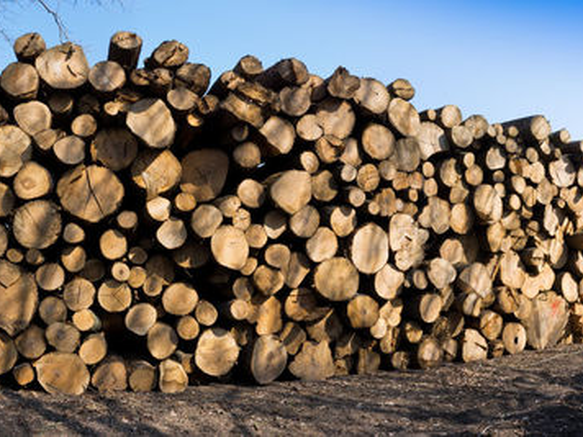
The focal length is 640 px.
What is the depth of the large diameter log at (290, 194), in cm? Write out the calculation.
Endpoints: (290, 170), (290, 214)
True span ≈ 27.2 cm
Span in the image = 214 - 170 = 44 px
Distance = focal length · true span / span in the image = 640 · 27.2 / 44 = 395.6 cm
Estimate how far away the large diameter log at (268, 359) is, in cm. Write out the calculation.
Endpoints: (268, 335), (268, 384)
True span ≈ 31.1 cm
Span in the image = 384 - 335 = 49 px
Distance = focal length · true span / span in the image = 640 · 31.1 / 49 = 406.2 cm
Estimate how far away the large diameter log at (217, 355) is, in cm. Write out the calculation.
Endpoints: (217, 327), (217, 377)
True span ≈ 30.4 cm
Span in the image = 377 - 327 = 50 px
Distance = focal length · true span / span in the image = 640 · 30.4 / 50 = 389.1 cm
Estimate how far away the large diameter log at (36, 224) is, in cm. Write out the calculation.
Endpoints: (11, 225), (62, 225)
True span ≈ 27.4 cm
Span in the image = 62 - 11 = 51 px
Distance = focal length · true span / span in the image = 640 · 27.4 / 51 = 343.8 cm
